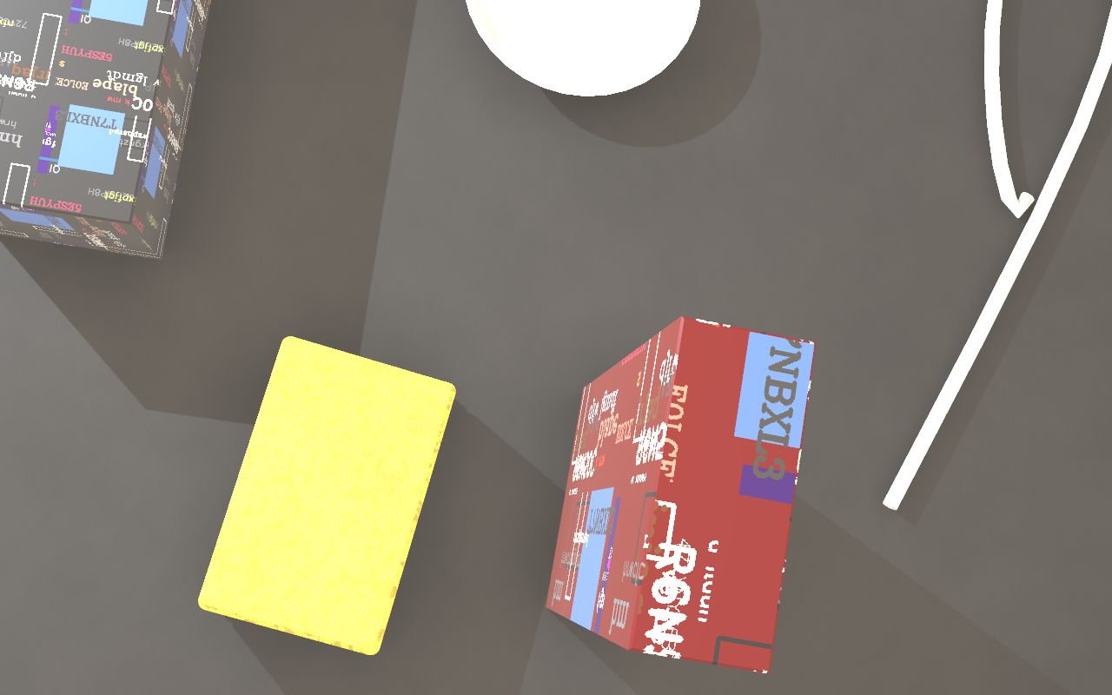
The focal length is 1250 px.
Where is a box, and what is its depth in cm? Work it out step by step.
Pixel: (685, 494)
Edge pixels: (655, 654), (711, 322)
Apparent size = sqrt((711 - 655)^2 + (654 - 322)^2) = 337 px
Physical size: about 9.5 cm
Distance = focal length * physical size / apparent size = 1250 * 9.5 / 337 = 35.2 cm
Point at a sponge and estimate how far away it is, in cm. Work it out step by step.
Pixel: (327, 497)
Edge pixels: (286, 632), (367, 359)
Apparent size = sqrt((367 - 286)^2 + (632 - 359)^2) = 285 px
Physical size: about 11.1 cm
Distance = focal length * physical size / apparent size = 1250 * 11.1 / 285 = 48.7 cm
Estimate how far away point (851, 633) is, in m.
0.547
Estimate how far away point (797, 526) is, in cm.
55.1
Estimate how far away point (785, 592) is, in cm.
54.6
